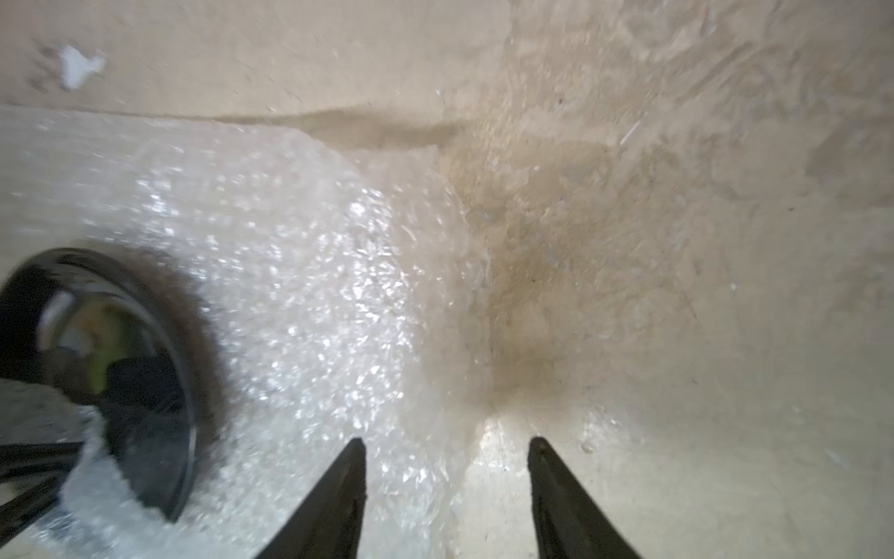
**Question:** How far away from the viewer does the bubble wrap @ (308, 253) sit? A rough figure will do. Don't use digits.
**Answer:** fifteen centimetres

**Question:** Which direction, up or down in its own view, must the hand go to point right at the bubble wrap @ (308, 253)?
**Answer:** up

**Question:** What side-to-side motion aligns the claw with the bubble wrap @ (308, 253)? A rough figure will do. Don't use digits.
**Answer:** six centimetres to the left

